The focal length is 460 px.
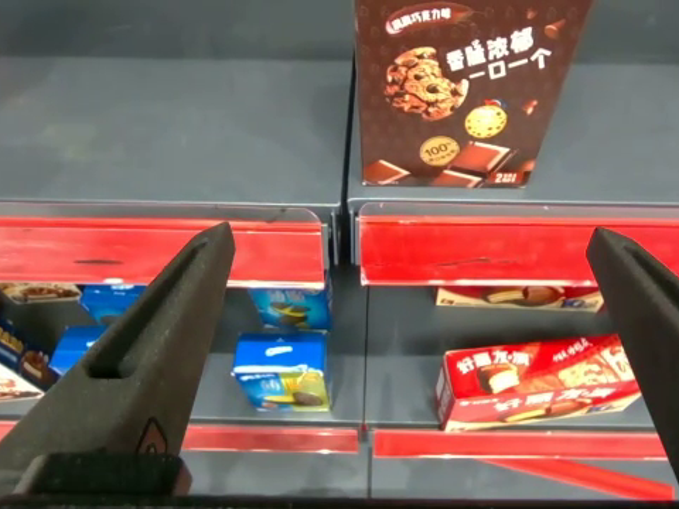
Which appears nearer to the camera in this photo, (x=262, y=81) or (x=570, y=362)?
(x=262, y=81)

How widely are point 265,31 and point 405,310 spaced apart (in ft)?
1.334

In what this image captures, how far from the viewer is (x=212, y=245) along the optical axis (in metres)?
0.112

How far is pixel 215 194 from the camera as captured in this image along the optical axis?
271 mm

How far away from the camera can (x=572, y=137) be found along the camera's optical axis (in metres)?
0.268

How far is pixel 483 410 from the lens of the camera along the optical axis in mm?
497

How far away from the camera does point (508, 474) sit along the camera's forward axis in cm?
73.9

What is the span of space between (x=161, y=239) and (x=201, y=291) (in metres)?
0.177

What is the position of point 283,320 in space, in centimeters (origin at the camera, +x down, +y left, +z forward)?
(8.5, 7.1, 60.4)

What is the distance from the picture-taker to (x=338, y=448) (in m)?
0.578

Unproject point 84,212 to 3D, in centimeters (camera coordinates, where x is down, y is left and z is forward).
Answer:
(-2.4, 14.4, 27.5)

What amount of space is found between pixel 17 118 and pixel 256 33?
175 millimetres

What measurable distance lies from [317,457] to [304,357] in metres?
0.263

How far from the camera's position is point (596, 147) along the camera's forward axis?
262 millimetres

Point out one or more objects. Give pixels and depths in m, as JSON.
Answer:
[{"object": "brown cookie box", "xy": [473, 92], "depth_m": 0.202}]

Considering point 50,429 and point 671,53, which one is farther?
point 671,53

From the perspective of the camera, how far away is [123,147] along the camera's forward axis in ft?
0.976

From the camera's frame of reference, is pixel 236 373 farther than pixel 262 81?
Yes
